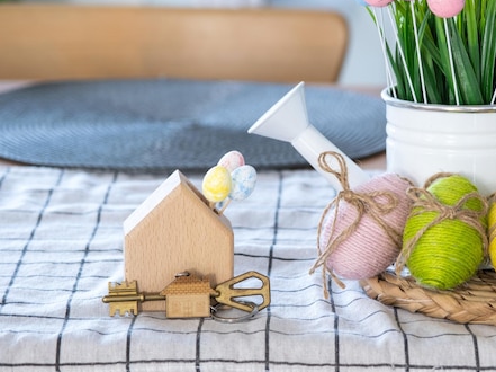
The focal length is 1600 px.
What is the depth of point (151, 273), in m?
0.901
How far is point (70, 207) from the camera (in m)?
1.100
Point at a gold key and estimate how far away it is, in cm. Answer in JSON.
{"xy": [190, 295], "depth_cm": 88.8}
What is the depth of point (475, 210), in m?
0.900
